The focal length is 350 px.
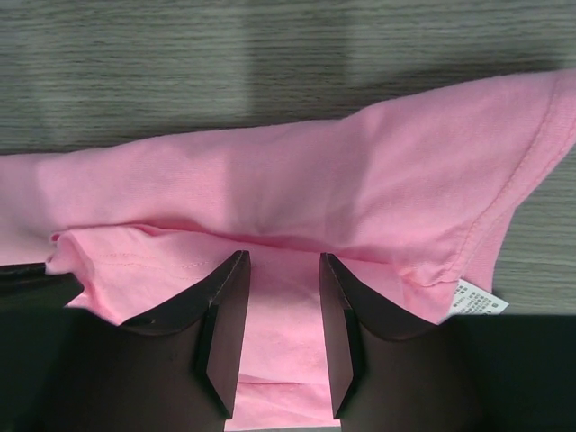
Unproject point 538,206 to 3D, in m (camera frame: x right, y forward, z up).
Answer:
(0.110, 0.154, 0.004)

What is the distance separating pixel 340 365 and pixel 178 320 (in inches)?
1.62

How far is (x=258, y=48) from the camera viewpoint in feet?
0.445

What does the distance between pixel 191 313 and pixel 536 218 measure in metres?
0.156

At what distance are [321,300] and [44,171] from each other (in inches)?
5.35

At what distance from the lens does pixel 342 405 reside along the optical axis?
8.4 centimetres

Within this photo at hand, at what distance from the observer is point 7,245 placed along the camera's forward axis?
184 millimetres

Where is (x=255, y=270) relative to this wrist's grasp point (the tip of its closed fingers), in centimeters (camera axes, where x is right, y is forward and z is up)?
(-1.2, 0.5, -0.6)

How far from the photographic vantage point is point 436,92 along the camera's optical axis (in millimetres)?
117

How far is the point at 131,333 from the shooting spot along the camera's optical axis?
0.044 meters

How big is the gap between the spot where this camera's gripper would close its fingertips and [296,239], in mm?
11

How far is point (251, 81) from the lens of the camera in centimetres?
14.2

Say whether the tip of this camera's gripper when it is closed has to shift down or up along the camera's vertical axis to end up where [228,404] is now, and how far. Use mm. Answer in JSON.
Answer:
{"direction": "down", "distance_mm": 35}

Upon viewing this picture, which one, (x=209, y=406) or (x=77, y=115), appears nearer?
(x=209, y=406)

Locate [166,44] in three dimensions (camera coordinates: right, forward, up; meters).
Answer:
(-0.049, 0.139, 0.068)

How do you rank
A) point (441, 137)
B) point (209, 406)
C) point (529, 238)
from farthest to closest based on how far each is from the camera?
point (529, 238), point (441, 137), point (209, 406)

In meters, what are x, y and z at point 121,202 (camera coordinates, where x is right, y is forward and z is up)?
(-0.074, 0.154, 0.006)

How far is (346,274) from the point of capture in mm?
112

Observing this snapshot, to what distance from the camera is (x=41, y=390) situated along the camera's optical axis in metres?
0.030

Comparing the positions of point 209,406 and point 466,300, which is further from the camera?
point 466,300

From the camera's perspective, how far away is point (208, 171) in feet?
0.461

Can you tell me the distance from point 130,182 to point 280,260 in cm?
7.2

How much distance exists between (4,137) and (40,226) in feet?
0.150

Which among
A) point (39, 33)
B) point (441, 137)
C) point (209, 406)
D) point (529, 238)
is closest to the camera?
point (209, 406)

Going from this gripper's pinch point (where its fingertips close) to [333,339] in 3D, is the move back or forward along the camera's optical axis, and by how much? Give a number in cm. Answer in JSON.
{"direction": "back", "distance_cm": 4.8}

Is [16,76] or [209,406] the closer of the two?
[209,406]

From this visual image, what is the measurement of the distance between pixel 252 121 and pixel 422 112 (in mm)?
69
